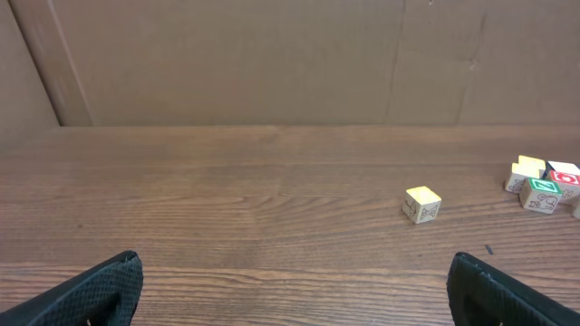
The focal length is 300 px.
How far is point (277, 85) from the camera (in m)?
0.592
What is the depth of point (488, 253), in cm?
31.1
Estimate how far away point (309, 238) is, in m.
0.339
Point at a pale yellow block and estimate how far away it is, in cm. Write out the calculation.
Pixel: (522, 171)
Opposite edges: (521, 190), (523, 164)
Apparent span = √((523 − 521)² + (190 − 164)²) = 26 px
Actual span ≈ 3.5 cm
Distance = focal length × actual span / apparent span = 300 × 3.5 / 26 = 40.4 cm
